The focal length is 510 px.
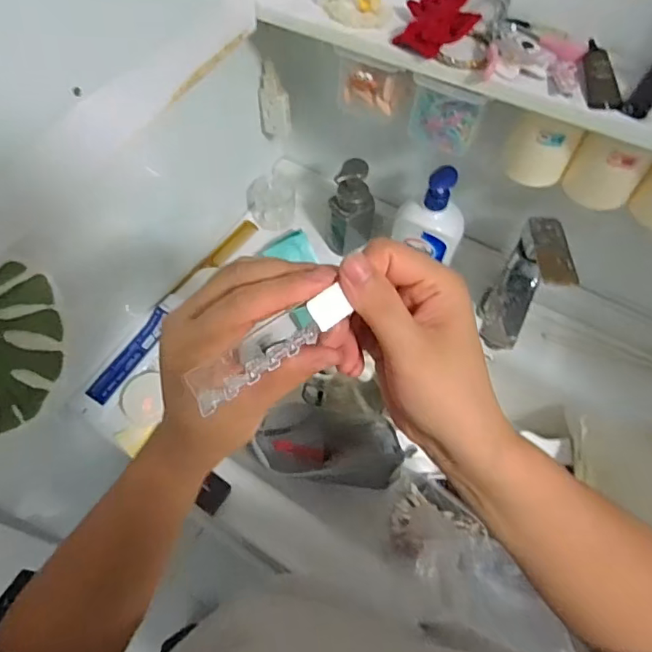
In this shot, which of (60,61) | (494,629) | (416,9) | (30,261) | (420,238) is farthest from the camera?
(420,238)

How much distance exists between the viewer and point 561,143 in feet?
1.686

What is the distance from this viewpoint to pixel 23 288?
43.9 cm

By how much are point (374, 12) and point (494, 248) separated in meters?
0.389

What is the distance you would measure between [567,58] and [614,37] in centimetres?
5.1

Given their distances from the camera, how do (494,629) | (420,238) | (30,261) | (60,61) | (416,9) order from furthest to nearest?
(420,238) > (494,629) > (416,9) > (30,261) > (60,61)

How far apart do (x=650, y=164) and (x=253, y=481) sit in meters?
0.531

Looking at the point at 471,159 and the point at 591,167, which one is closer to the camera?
the point at 591,167

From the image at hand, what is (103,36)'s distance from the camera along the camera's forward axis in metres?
0.406

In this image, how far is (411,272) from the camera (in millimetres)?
247

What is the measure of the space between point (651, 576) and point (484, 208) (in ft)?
1.800

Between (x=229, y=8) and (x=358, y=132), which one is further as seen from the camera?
(x=358, y=132)

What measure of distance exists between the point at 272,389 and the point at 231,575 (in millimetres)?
417

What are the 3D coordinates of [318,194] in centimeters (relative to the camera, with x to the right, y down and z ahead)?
(-1.6, -21.9, 81.4)

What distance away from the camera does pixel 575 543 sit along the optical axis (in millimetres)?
288

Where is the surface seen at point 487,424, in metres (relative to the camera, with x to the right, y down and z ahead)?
(0.073, 0.043, 0.252)

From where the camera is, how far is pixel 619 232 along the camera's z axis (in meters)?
0.655

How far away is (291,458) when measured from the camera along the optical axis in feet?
2.460

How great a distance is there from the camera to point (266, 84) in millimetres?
656

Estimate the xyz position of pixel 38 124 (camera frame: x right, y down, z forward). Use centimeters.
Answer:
(-22.9, -16.0, 37.3)

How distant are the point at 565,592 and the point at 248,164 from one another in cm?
63.9

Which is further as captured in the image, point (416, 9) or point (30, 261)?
point (416, 9)

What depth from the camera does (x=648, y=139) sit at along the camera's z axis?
17.15 inches
